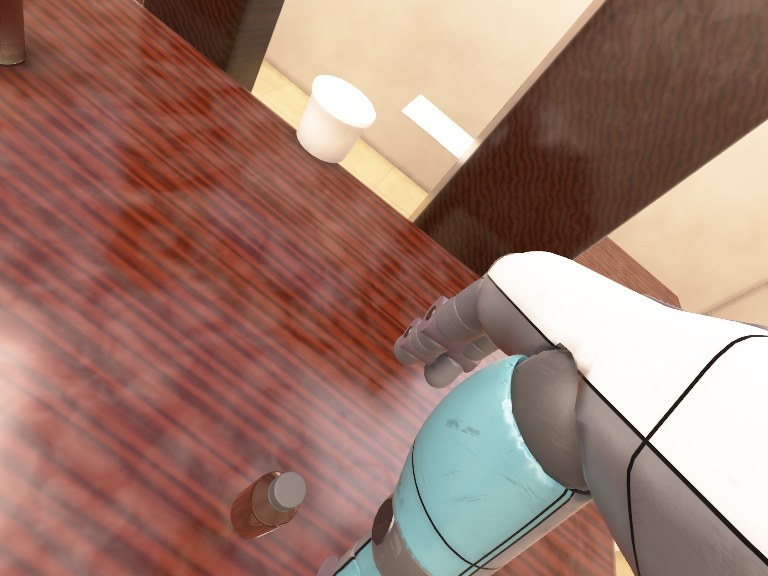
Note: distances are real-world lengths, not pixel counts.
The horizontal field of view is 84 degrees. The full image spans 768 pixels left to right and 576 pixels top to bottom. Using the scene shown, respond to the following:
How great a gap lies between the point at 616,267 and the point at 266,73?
76.28 inches

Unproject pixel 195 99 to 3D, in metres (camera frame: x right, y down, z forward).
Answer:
(-0.266, -0.266, 0.598)

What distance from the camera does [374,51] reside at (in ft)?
6.840

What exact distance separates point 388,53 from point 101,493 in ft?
7.207

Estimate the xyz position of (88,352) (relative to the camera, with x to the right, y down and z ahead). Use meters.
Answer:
(-0.245, 0.054, 0.352)

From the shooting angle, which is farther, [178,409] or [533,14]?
[533,14]

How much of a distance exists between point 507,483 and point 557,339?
0.110 feet

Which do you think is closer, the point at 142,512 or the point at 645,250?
the point at 142,512

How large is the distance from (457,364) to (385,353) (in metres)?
0.280

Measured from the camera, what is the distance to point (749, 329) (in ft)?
0.235

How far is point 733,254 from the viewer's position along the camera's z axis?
206.5cm

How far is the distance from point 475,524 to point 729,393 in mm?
58

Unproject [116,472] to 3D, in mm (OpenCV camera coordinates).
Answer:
(-200, 138, 318)

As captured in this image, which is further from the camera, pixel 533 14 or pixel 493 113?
pixel 493 113

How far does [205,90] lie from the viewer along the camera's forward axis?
0.620 m

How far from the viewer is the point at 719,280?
2.160m

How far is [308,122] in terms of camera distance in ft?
2.107

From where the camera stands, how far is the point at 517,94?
2.490ft

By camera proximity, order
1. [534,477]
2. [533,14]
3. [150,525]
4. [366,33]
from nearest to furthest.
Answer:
[534,477]
[150,525]
[533,14]
[366,33]

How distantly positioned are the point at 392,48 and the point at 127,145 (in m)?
1.878

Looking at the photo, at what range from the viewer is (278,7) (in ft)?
2.620

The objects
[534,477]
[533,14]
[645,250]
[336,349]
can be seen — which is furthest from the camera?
[645,250]

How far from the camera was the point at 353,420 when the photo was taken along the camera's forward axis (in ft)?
1.467
